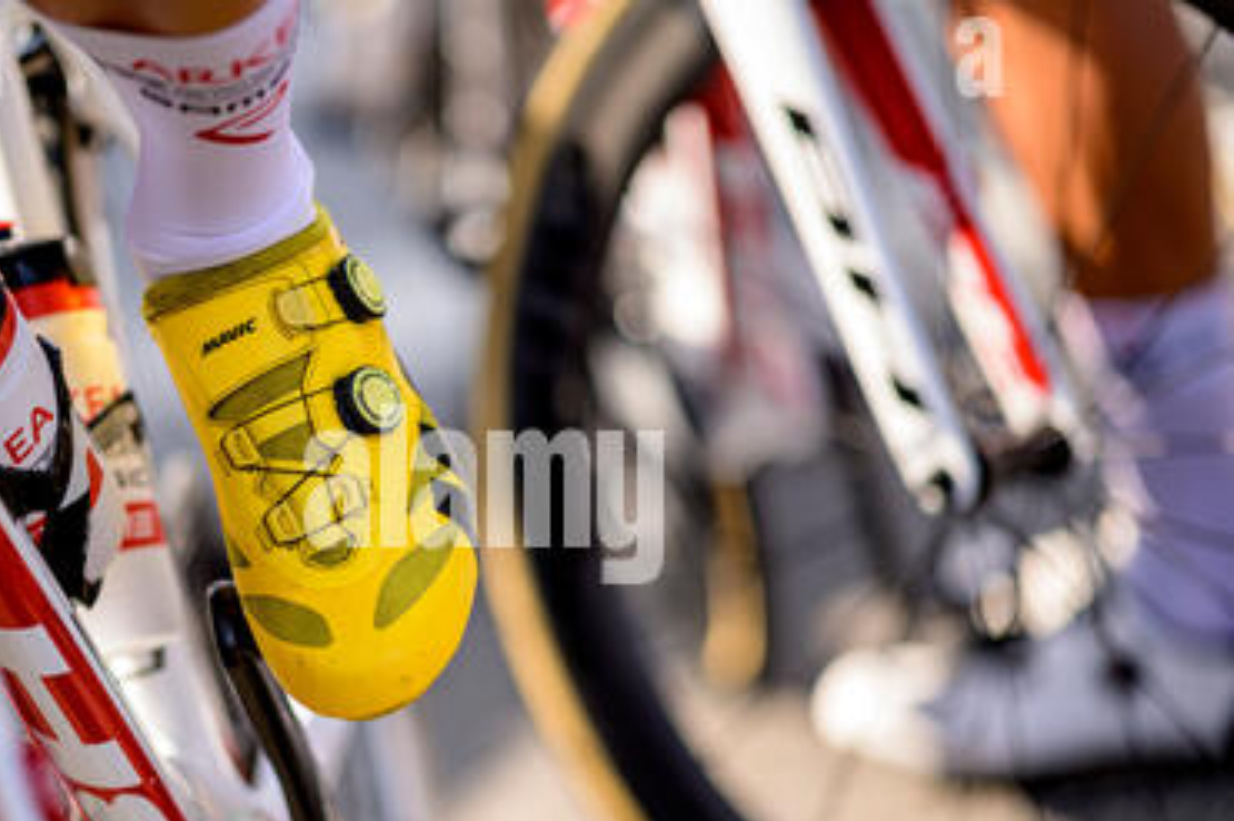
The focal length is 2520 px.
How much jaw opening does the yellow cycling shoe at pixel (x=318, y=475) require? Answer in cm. 9.2 cm.
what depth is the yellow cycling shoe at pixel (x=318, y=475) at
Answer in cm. 102.5 cm.
